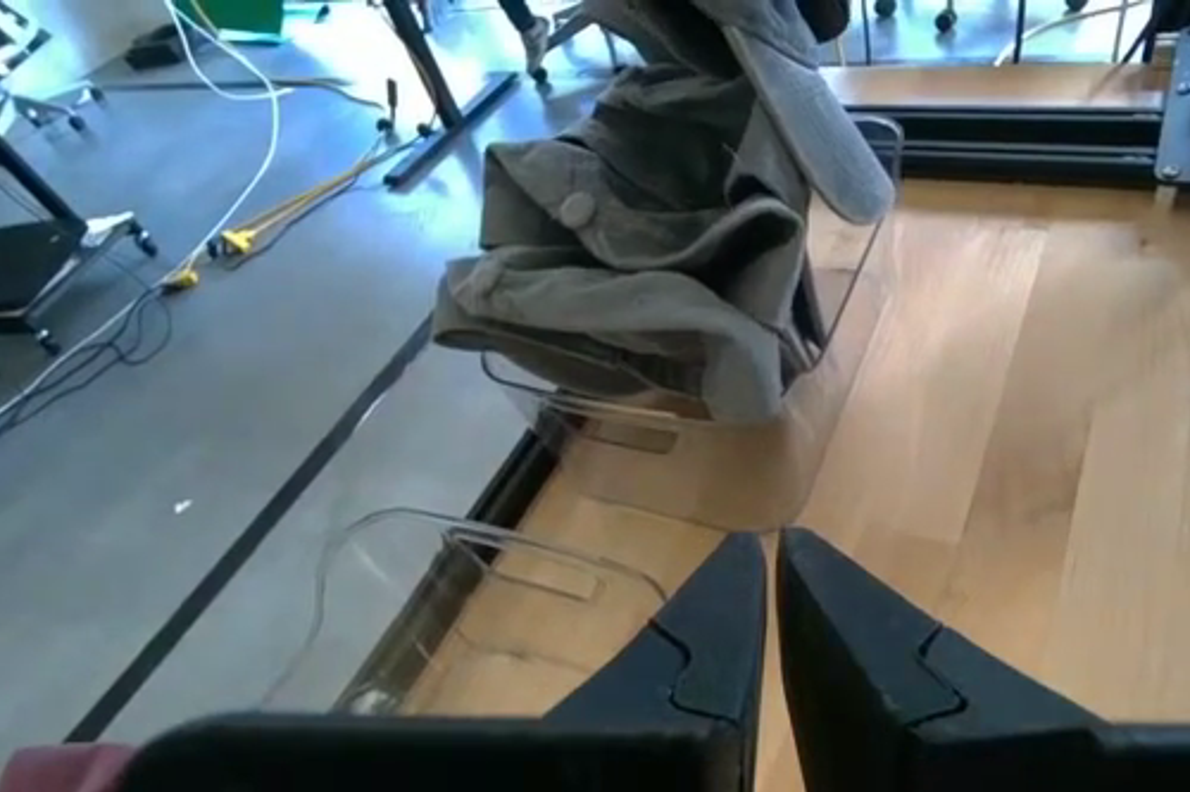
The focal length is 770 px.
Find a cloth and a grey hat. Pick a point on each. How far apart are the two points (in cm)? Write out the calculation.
Cloth: at (624, 288), depth ≈ 32.2 cm
Grey hat: at (779, 79), depth ≈ 30.8 cm
Difference across the image ≈ 10.3 cm
Depth difference = 32.2 − 30.8 = 1.4 cm
Distance = √(difference across the image² + depth difference²) = √(10.3² + 1.4²) = 10.4 cm
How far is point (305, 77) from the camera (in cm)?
371.9
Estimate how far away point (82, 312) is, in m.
2.697
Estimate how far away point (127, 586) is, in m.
1.777
